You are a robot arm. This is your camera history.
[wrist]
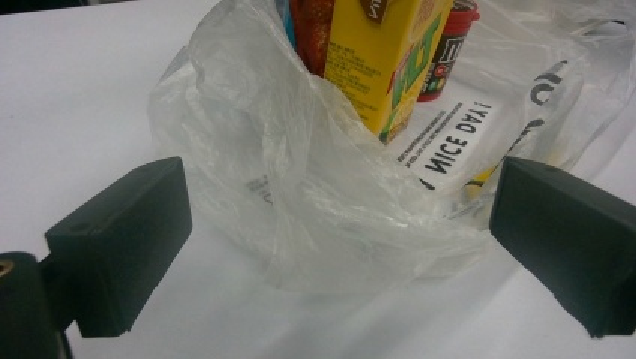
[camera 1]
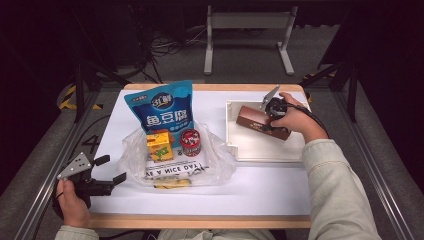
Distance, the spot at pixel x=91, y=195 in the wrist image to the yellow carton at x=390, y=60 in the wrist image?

Approx. 6.8 in

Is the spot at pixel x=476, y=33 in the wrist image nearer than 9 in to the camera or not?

No

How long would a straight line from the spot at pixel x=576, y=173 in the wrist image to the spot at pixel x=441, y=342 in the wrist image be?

Approx. 7.4 in

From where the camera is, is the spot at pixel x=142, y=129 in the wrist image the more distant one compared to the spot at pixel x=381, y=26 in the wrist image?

Yes

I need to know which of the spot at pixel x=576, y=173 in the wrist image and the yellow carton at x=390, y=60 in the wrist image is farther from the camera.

The spot at pixel x=576, y=173 in the wrist image

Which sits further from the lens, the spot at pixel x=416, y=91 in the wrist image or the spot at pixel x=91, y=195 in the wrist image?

The spot at pixel x=416, y=91 in the wrist image

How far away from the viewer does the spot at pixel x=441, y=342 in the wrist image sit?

Approx. 5.5 in

